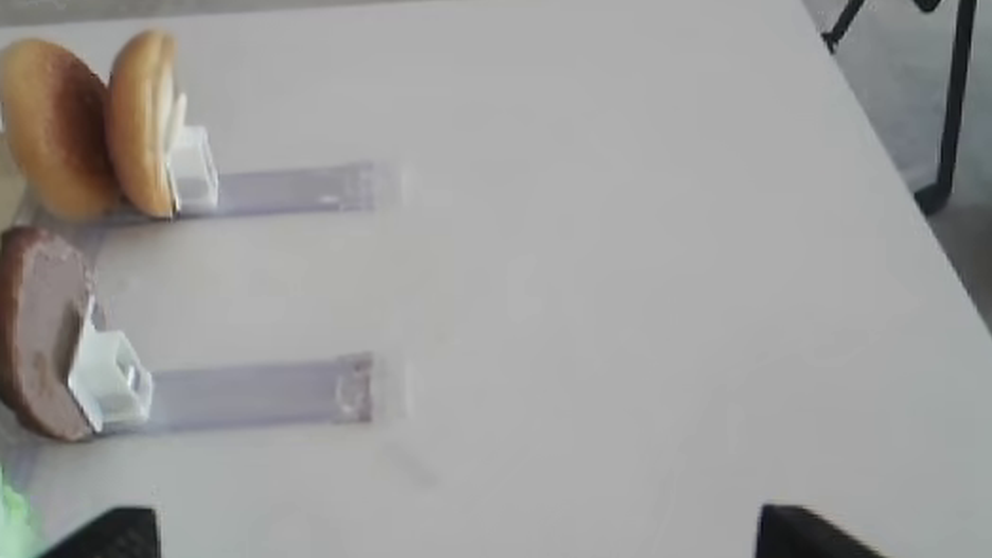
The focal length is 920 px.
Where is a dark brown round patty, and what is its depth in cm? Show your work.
Pixel: (40, 280)
Opposite edges: (37, 229), (37, 432)
Size in pixels = 432 - 229 = 203 px
Real size ≈ 8.0 cm
Distance = focal length * real size / size in pixels = 920 * 8.0 / 203 = 36.3 cm
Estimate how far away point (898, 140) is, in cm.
180.8
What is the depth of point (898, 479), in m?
0.38
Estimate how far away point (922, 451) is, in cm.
39.3
